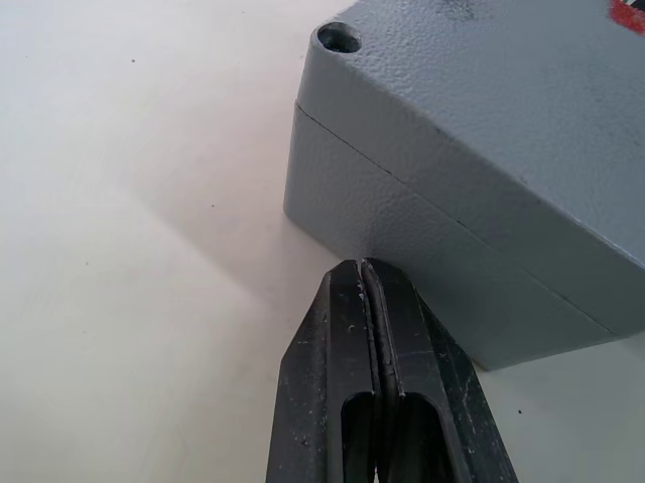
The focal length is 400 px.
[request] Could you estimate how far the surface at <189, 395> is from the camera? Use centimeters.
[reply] 9.0
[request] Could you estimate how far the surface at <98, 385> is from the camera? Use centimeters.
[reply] 8.7
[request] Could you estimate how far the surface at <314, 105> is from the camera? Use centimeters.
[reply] 7.0
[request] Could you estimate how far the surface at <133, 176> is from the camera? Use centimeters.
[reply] 11.2
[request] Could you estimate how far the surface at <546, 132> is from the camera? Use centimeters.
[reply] 6.4
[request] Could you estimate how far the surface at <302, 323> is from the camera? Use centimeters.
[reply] 7.5
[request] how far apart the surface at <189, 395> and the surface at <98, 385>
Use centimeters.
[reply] 2.0
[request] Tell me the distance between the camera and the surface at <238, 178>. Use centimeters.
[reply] 11.5
